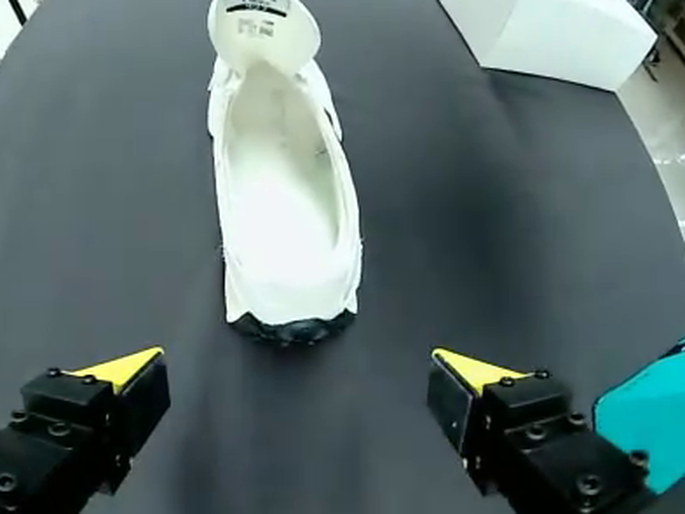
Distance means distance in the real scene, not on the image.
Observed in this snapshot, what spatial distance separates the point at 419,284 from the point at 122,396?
0.238 metres

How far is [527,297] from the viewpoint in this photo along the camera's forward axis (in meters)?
0.298

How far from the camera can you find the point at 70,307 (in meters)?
0.232

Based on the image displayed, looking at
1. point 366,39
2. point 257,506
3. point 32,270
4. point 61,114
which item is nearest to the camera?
point 257,506

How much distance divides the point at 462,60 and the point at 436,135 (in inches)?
5.74

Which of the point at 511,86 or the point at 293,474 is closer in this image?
the point at 293,474

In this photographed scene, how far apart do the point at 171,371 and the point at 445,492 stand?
0.225 metres

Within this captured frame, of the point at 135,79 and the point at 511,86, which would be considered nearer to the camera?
the point at 135,79

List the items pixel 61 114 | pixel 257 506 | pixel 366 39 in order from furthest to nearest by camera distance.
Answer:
pixel 366 39
pixel 61 114
pixel 257 506

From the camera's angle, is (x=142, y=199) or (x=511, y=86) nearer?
(x=142, y=199)

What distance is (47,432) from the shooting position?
0.179 feet

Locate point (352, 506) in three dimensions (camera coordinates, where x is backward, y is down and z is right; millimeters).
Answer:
(-222, 182, 13)

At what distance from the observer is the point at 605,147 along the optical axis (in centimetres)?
39.1

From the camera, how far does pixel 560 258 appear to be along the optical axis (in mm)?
317

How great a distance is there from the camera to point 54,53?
315 mm

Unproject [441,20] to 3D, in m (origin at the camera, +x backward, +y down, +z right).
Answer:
(-0.421, -0.324, 0.149)

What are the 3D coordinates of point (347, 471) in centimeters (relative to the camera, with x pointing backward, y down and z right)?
(-23.1, 15.4, 0.8)

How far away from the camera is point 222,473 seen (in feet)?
0.710

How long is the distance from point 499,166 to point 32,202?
0.463 meters

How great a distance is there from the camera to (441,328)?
0.908 feet

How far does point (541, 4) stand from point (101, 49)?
52.5cm

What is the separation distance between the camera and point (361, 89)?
0.347 meters

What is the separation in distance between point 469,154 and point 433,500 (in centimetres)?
31.1
